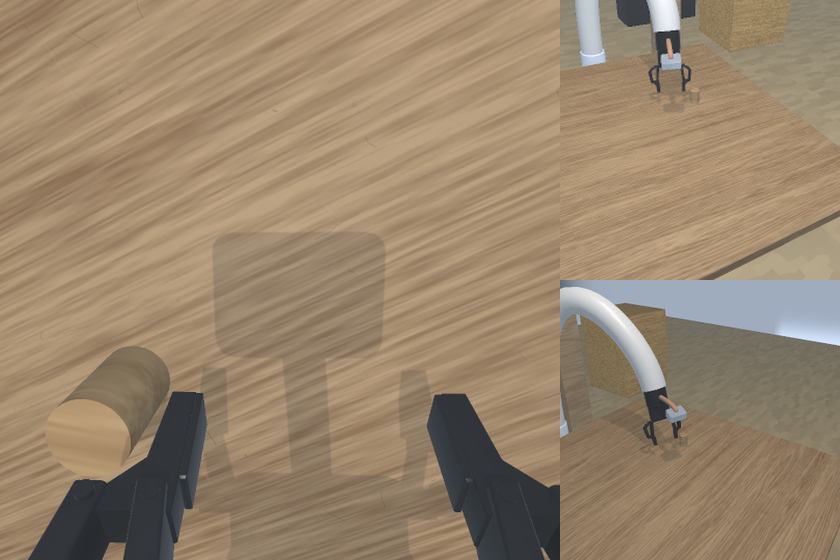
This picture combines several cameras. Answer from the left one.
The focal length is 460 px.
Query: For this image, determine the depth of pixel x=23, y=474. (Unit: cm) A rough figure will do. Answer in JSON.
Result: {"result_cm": 21}
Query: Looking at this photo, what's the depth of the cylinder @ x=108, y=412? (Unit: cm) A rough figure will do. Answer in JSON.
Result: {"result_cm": 15}
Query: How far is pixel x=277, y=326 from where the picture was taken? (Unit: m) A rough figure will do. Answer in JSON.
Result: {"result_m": 0.18}
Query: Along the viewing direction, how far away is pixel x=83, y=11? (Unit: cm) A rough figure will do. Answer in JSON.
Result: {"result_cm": 16}
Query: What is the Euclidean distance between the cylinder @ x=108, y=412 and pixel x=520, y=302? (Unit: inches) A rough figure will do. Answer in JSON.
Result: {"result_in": 6}
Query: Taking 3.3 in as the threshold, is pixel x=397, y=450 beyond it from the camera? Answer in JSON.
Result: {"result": true}
